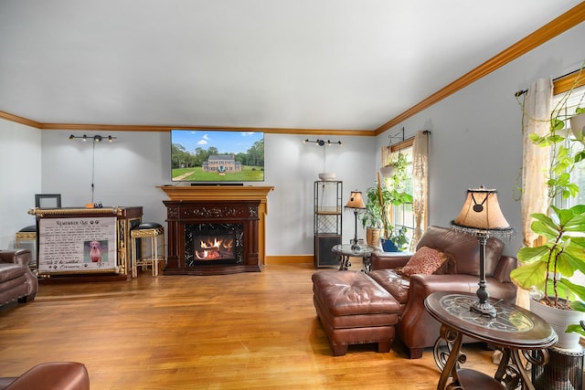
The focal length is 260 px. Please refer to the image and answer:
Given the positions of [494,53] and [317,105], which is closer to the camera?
[494,53]

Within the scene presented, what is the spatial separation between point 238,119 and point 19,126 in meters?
3.51

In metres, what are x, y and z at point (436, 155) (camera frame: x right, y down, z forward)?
(1.88, -0.51, 3.42)

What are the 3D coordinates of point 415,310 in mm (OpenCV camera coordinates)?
(1011, 955, 2158)

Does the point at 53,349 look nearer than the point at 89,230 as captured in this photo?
Yes

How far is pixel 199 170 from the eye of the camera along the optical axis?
4957mm

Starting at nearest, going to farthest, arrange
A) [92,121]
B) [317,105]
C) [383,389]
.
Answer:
[383,389] < [317,105] < [92,121]

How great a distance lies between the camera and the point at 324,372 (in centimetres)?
202

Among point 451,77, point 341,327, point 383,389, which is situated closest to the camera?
point 383,389

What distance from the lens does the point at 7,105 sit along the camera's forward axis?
368 cm

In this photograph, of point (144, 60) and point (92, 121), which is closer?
point (144, 60)

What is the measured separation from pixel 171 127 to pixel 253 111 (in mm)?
1876

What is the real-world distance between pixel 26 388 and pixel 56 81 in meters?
3.26

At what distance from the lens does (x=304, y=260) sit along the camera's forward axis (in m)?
5.22

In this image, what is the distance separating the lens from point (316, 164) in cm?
528

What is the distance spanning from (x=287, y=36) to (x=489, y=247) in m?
2.50

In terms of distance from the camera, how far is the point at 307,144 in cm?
525

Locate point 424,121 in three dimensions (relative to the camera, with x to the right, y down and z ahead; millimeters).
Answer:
(1848, -1036, 3670)

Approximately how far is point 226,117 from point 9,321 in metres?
3.63

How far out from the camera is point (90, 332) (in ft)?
8.63

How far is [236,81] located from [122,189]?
3366mm

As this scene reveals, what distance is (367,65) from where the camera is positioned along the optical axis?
2578mm

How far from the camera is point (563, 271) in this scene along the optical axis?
61.1 inches
